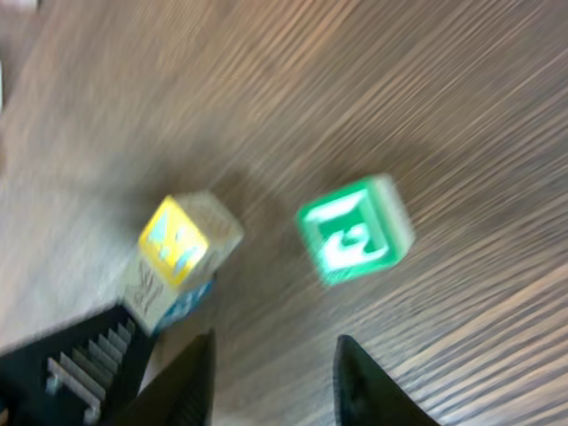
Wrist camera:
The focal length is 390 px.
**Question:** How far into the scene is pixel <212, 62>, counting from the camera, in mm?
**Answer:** around 180 millimetres

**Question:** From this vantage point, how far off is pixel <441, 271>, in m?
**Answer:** around 0.149 metres

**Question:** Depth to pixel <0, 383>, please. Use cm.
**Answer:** around 14.1 centimetres

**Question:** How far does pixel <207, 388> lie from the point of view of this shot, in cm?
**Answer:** around 8.7 centimetres

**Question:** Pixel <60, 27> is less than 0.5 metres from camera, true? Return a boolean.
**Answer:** true

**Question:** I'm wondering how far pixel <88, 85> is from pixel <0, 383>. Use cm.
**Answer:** around 15.8 centimetres

